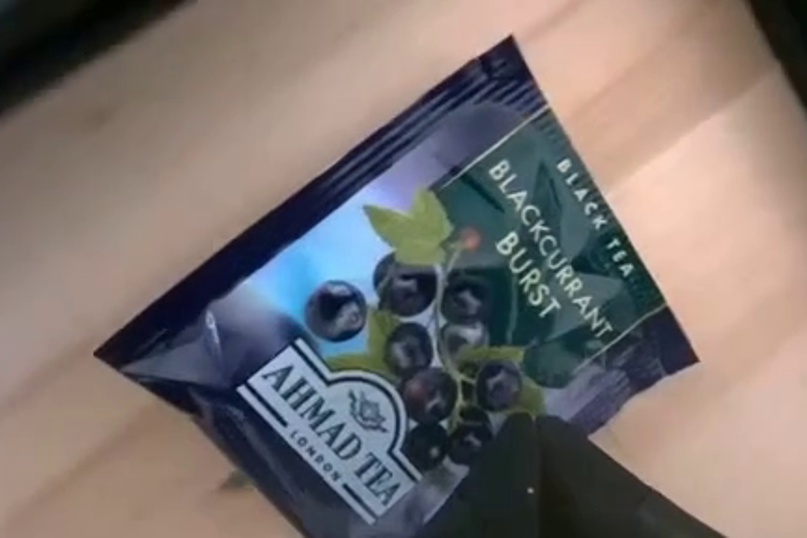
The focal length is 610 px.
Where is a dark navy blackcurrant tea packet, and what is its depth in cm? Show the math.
Position in the image: (434, 301)
Endpoints: (229, 454), (601, 198)
Size in pixels = √((601 − 229)² + (454 − 198)²) = 452 px
Real size ≈ 7.5 cm
Depth = focal length × real size ÷ size in pixels = 610 × 7.5 ÷ 452 = 10.1 cm
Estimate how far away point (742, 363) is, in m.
0.115
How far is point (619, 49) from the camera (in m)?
0.106
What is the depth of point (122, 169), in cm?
9.1
